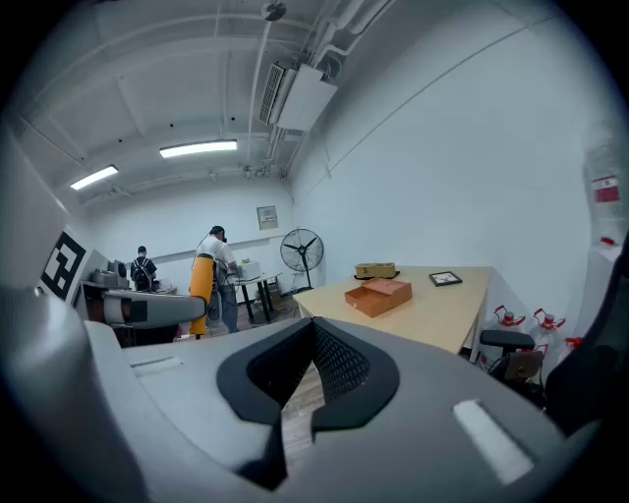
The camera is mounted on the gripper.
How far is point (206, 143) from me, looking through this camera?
roughly 4.9 ft

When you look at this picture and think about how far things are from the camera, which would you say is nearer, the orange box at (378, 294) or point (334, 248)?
the orange box at (378, 294)

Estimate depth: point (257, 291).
roughly 9.9 ft

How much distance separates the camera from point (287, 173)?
roughly 11.8 ft

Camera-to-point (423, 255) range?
roughly 3.5 ft

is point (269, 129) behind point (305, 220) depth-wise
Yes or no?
no

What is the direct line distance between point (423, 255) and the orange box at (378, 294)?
roughly 2.3 ft

